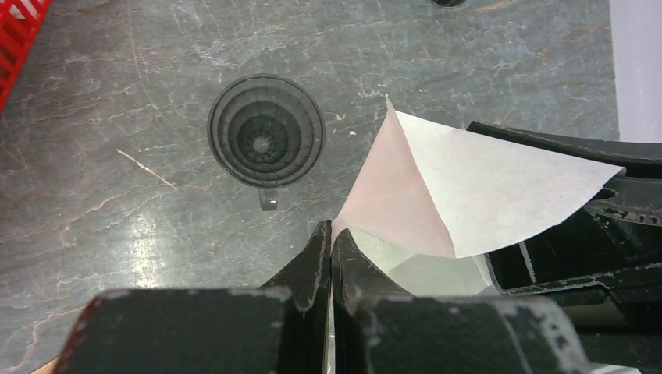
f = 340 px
Report the depth value at the empty dark dripper seen at (265,140).
A: 42.4 in B: 15.1 in C: 25.3 in
Answer:
B
Distance of the table seen at (117,234) from the lens?
A: 46.0 in B: 13.1 in C: 24.6 in
Answer:
B
Need to know the nearer one: the white coffee filter seen at (485,195) or pixel (308,235).
A: pixel (308,235) B: the white coffee filter seen at (485,195)
Answer:
B
What's farther from the viewpoint: pixel (507,72) or pixel (215,22)?
A: pixel (507,72) B: pixel (215,22)
Answer:
A
How far into the scene is pixel (442,162), counting from the camera?
A: 3.6 in B: 5.9 in
Answer:
B
Depth estimate for pixel (199,29), please.
A: 4.5 in B: 8.1 in C: 14.4 in
Answer:
C
Now determine: pixel (298,70) or pixel (417,238), which is farther from the camera?
A: pixel (417,238) B: pixel (298,70)
Answer:
B
